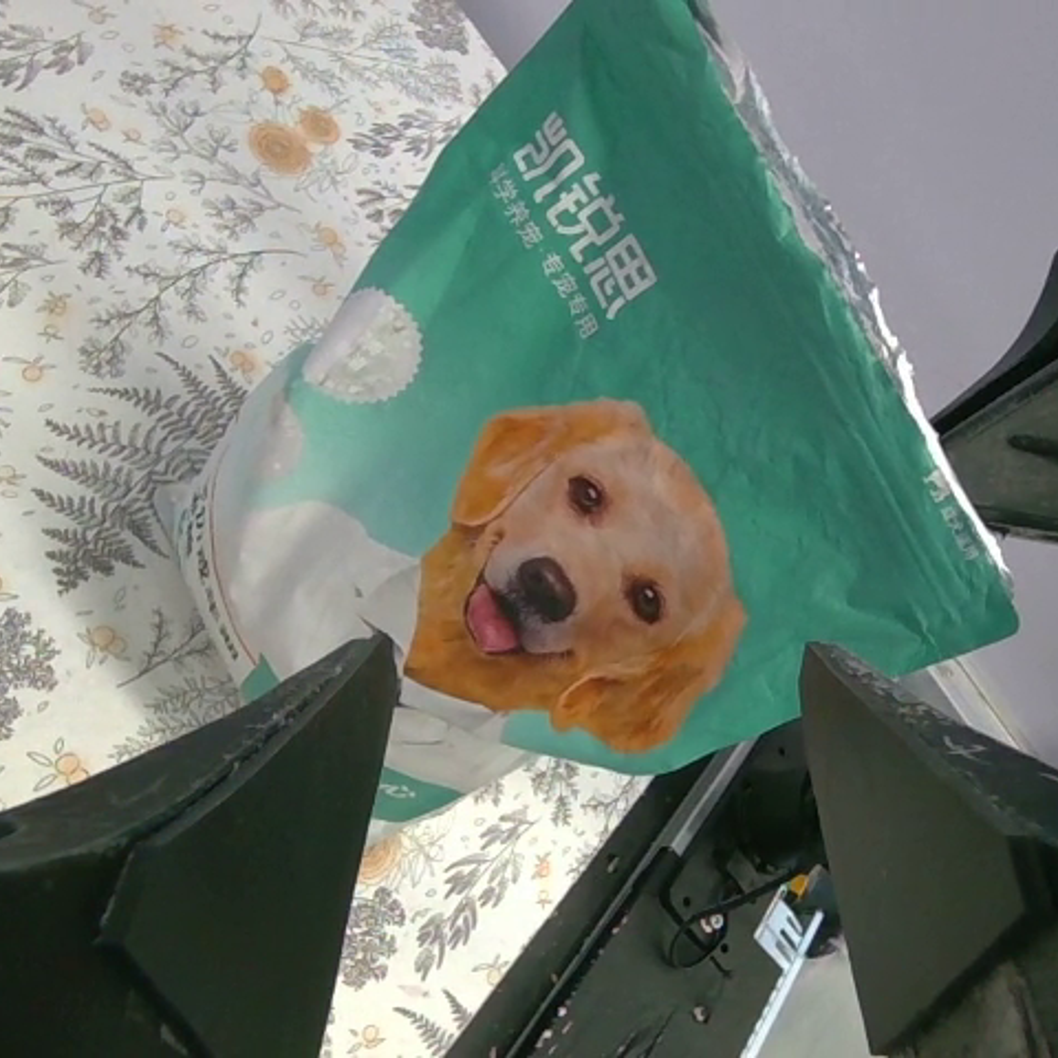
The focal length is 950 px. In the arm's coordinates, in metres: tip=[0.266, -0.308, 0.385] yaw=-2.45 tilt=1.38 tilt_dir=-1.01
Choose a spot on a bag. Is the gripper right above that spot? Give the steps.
Bag: pixel (585, 474)
Where the gripper would land: (107, 884)
Offset right in the image ≈ 0.062 m
Offset up in the image ≈ 0.100 m
Image right, in the arm's axes = (cos(yaw), sin(yaw)) = (cos(-2.45), sin(-2.45)) = (-0.770, -0.638)
Image up, in the arm's axes = (-sin(yaw), cos(yaw)) = (0.638, -0.770)
Move = offset right × image right + offset up × image up = 0.062 × (-0.770, -0.638) + 0.100 × (0.638, -0.770) = (0.016, -0.117) m
New position = tip + move = (0.266, -0.308) + (0.016, -0.117) = (0.282, -0.425) m
Length of the move = √(0.016² + (-0.117)²) = 0.118 m
Lined up (within 0.02 m)? 0.118 ≥ 0.02, so no
